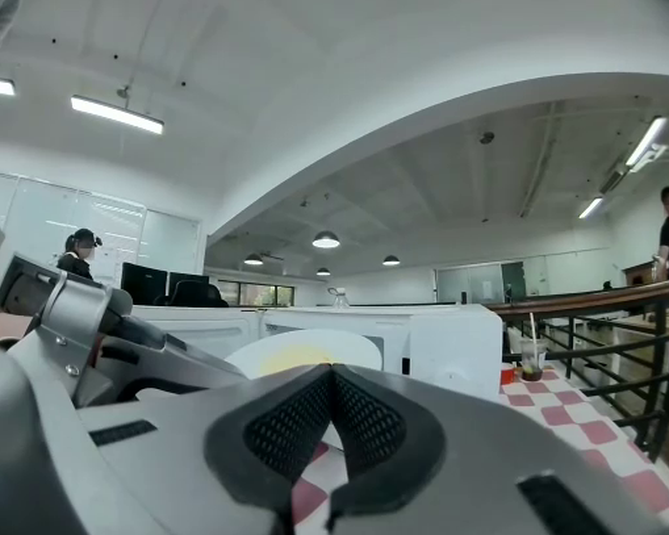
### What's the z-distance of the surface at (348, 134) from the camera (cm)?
133

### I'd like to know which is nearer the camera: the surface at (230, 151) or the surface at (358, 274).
surface at (230, 151)

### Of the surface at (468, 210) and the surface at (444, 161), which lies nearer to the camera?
surface at (444, 161)

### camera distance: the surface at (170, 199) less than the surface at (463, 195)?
yes

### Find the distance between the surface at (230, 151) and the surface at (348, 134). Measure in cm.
275

